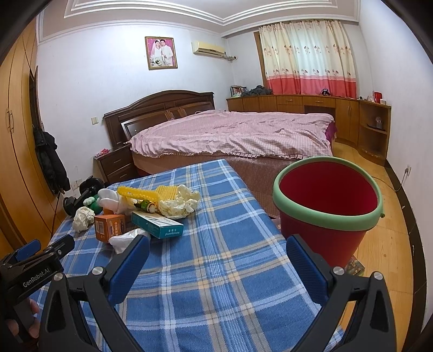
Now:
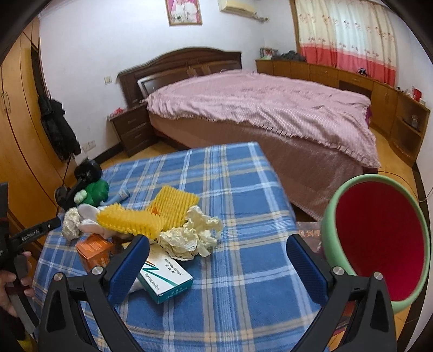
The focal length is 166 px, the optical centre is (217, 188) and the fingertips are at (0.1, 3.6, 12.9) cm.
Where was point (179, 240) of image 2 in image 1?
[173, 203]
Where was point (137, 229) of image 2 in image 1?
[146, 195]
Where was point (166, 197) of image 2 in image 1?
[161, 190]
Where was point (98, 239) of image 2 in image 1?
[111, 214]
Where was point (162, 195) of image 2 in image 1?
[158, 189]
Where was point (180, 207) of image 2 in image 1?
[172, 194]
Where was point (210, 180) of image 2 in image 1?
[191, 182]
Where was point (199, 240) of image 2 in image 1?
[186, 204]
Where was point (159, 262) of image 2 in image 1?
[159, 218]
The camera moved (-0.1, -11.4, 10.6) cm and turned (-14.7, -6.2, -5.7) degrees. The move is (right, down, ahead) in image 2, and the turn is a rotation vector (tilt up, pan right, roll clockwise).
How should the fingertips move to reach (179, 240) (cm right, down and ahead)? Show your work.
Same point in image 1: (173, 203)
Lens distortion: small
Without the rotation = (173, 203) rotated by (14.7, 6.2, 5.7) degrees = (192, 157)
Parallax in y = 157 - 240 = -83 px
Pixels from centre = 157 - 188 = -31 px
Depth = (focal length * move down - pixels from centre * move ahead) / parallax = (166 * (-11.4) - (-31) * 10.6) / (-83) = (-1892.4 - (-328.6)) / (-83) = -1563.8 / (-83) = 18.8 cm
Right of the camera: about -4.5 cm
Down from the camera: about 6.2 cm
Offset = (right, down, depth) - fingertips = (-4.5, 6.2, 18.8) - (0.1, 3.6, 12.9) = (-4.6, 2.6, 5.9) cm
Between the fingers? no
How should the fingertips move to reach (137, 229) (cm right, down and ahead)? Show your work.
Same point in image 1: (146, 195)
Lens distortion: significant, but it mostly cancels in the depth
Without the rotation = (146, 195) rotated by (14.7, 6.2, 5.7) degrees = (167, 146)
Parallax in y = 146 - 229 = -83 px
Pixels from centre = 146 - 188 = -42 px
Depth = (focal length * move down - pixels from centre * move ahead) / parallax = (166 * (-11.4) - (-42) * 10.6) / (-83) = (-1892.4 - (-445.2)) / (-83) = -1447.2 / (-83) = 17.4 cm
Right of the camera: about -9.4 cm
Down from the camera: about 4.8 cm
Offset = (right, down, depth) - fingertips = (-9.4, 4.8, 17.4) - (0.1, 3.6, 12.9) = (-9.5, 1.2, 4.5) cm
Between the fingers? no
